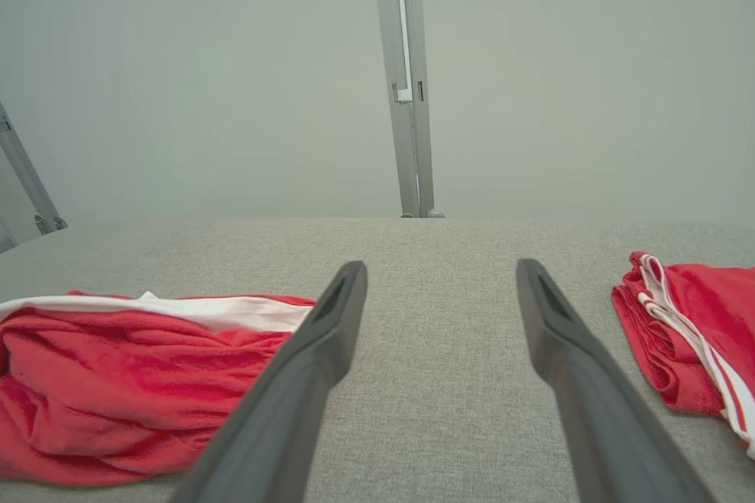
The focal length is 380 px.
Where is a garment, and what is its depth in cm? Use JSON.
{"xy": [97, 382], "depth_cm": 20.2}
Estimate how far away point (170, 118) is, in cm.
79.0
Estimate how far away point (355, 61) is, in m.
0.69
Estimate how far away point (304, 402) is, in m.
0.07
